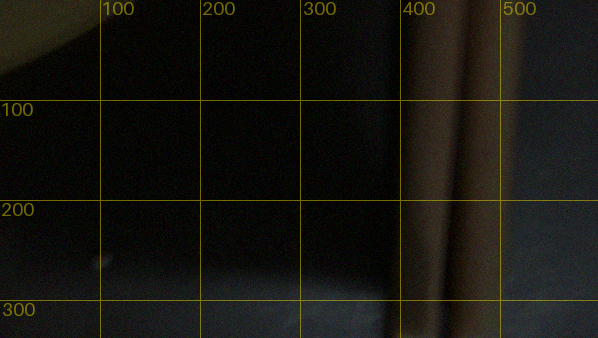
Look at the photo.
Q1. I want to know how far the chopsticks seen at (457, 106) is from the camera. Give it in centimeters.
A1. 10.4

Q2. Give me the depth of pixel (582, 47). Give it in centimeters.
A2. 10.3

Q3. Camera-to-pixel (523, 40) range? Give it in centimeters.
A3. 10.2

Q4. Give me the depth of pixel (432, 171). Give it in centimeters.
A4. 10.6

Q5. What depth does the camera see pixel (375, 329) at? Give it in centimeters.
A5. 11.7

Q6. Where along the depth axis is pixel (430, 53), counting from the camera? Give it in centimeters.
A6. 9.8

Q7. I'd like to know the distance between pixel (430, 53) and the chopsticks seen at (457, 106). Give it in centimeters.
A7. 1.1

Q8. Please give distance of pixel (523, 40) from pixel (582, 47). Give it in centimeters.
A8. 1.0

